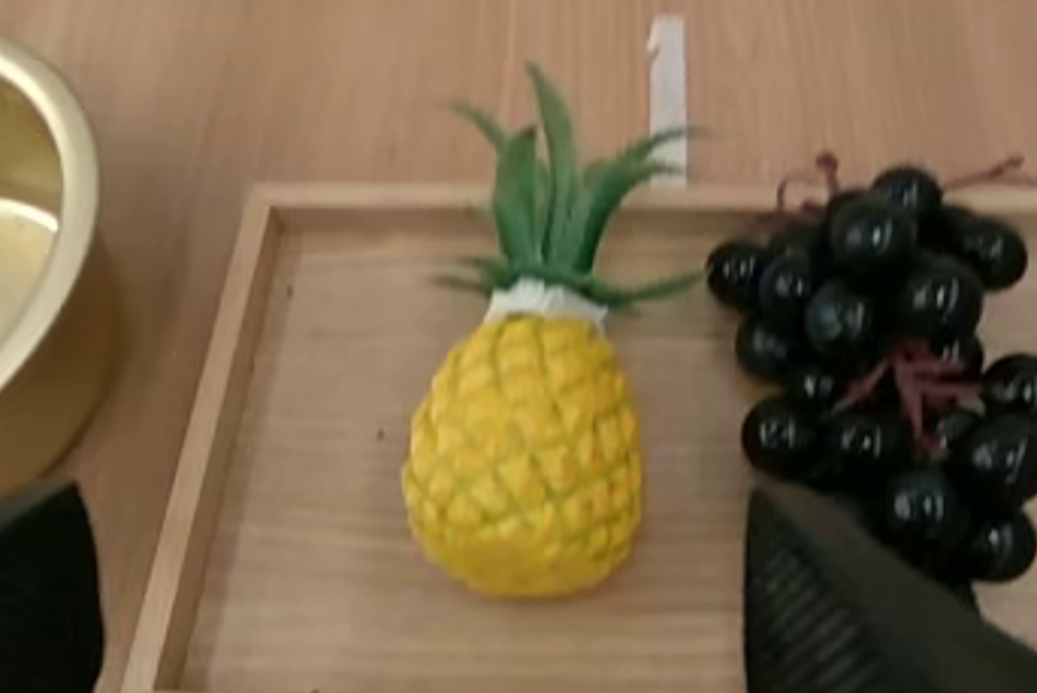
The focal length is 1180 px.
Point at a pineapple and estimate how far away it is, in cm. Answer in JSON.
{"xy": [527, 464], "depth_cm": 26.3}
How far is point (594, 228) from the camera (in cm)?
31.0
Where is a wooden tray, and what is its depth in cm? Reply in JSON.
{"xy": [297, 621], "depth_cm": 30.5}
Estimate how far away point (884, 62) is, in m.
0.41
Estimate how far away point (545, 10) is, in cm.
43.4
